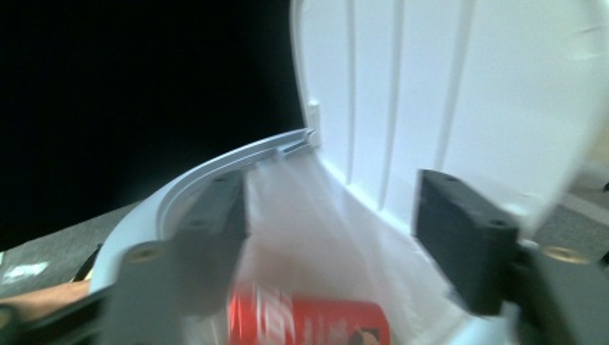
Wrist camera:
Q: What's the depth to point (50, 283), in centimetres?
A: The depth of point (50, 283) is 135.0 centimetres.
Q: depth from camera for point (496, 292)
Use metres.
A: The estimated depth of point (496, 292) from the camera is 0.077 metres.
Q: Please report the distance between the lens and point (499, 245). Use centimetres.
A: The z-distance from the camera to point (499, 245) is 7.2 centimetres.
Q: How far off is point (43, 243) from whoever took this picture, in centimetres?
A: Measured from the camera, point (43, 243) is 154.2 centimetres away.
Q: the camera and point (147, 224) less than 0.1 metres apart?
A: No
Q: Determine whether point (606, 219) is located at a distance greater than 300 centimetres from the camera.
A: No
